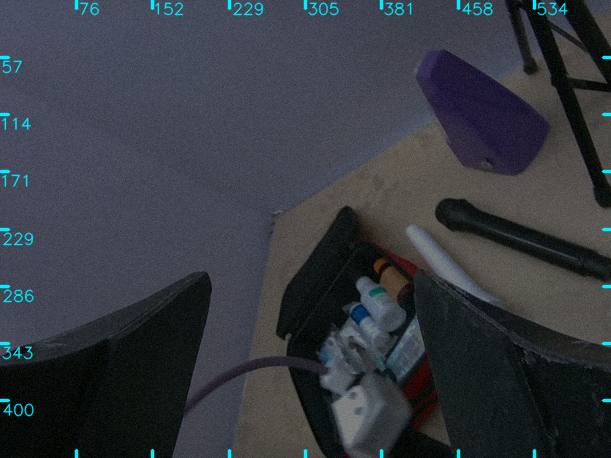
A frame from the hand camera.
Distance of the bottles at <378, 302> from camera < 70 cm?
yes
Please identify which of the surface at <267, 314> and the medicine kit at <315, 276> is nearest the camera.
the medicine kit at <315, 276>
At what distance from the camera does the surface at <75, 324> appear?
74.5 cm
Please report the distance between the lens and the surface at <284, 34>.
64.6 cm
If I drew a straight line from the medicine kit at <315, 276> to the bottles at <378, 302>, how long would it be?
13.2 cm
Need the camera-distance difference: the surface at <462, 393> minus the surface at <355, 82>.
-60.2 cm
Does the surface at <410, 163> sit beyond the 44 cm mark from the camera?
yes
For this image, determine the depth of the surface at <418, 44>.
62.3 cm
